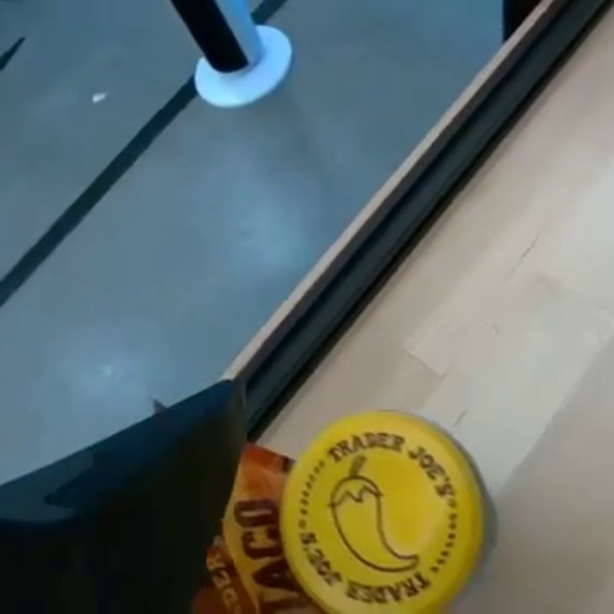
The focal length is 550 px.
Question: To crop this photo so the red-orange taco packet at <239, 550> stays in but the yellow-lidded jar at <377, 510> is cut off, which side should I trim from, left or right?
A: right B: left
Answer: A

Question: To narrow the gap between the yellow-lidded jar at <377, 510> and the red-orange taco packet at <239, 550> by nudging only the red-orange taco packet at <239, 550>, which side of the red-orange taco packet at <239, 550> do you touch, left or right, in the camera's view?
A: left B: right
Answer: A

